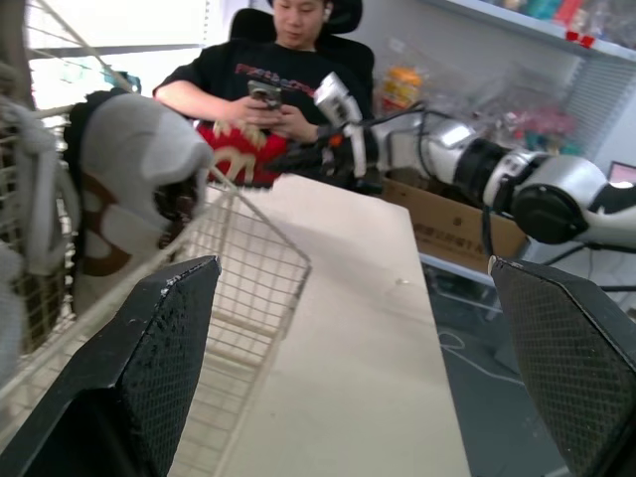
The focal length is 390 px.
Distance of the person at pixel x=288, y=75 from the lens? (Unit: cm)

About 109.2 centimetres.

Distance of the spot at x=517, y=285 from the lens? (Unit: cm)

About 8.8 centimetres.

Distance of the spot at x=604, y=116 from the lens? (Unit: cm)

About 131.6 centimetres.

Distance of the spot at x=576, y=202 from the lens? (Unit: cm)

About 33.8 centimetres.

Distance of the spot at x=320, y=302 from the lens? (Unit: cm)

About 41.7 centimetres.

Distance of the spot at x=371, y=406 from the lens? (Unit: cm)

About 32.1 centimetres.

